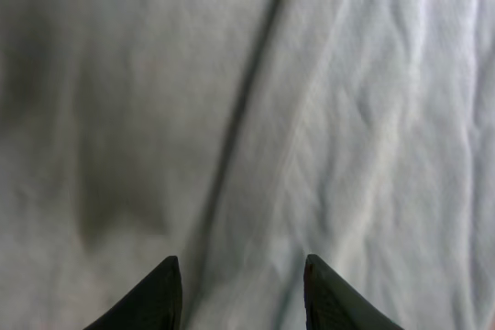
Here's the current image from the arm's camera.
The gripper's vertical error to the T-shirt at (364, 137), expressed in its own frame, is 35 millimeters up.
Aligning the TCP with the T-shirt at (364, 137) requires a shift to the right.
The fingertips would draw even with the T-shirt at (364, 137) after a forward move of 28 millimeters.
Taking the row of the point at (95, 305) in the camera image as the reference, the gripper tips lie above it.
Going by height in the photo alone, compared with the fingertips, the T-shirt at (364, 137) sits higher.
